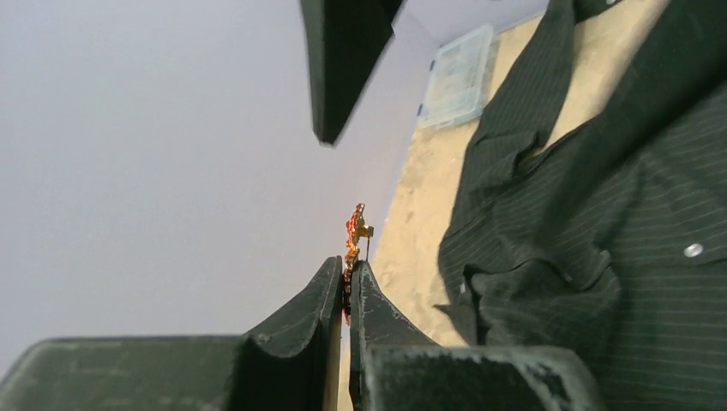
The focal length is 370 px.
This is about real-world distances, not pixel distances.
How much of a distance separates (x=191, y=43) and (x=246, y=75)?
0.093m

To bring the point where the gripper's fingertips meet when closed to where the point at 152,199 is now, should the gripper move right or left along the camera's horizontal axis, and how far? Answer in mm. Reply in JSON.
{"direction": "left", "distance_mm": 313}

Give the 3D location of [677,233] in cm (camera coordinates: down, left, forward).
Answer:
(2.7, -32.1, 38.0)

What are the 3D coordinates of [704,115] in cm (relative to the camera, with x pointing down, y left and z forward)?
(-10.1, -37.0, 40.3)

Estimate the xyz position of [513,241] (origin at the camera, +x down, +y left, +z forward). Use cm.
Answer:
(4.4, -19.0, 48.0)

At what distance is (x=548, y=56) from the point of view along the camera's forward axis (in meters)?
0.610

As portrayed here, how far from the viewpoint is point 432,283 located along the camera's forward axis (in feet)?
2.014

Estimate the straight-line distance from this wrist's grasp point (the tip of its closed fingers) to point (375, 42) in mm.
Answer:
94

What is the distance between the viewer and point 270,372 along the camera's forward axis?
4.1 centimetres

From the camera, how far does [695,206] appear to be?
1.204 ft

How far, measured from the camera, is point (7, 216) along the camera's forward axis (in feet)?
1.496

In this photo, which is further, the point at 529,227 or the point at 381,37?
the point at 529,227

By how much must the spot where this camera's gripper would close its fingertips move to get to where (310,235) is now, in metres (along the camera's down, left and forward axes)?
(0.028, 0.100, 0.546)

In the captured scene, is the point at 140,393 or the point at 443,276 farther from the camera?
the point at 443,276

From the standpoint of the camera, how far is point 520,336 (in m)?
0.321

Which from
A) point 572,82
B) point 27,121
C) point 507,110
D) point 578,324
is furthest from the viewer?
point 507,110

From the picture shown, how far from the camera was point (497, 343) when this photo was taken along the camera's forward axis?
1.281 feet

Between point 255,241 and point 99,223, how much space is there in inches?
8.70

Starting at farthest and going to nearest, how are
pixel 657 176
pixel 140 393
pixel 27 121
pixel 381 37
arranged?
pixel 27 121
pixel 657 176
pixel 381 37
pixel 140 393

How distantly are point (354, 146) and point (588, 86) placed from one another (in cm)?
41.6

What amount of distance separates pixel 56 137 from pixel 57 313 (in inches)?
9.15

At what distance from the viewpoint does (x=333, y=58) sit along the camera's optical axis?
5.45 inches

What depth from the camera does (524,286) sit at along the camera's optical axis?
14.08 inches

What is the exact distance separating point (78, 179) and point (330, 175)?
392 millimetres

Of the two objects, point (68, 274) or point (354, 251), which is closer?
point (354, 251)

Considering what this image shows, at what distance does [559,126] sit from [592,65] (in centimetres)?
10.3

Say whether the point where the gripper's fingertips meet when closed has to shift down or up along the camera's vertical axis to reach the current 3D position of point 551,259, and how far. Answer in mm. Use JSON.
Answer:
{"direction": "down", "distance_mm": 38}
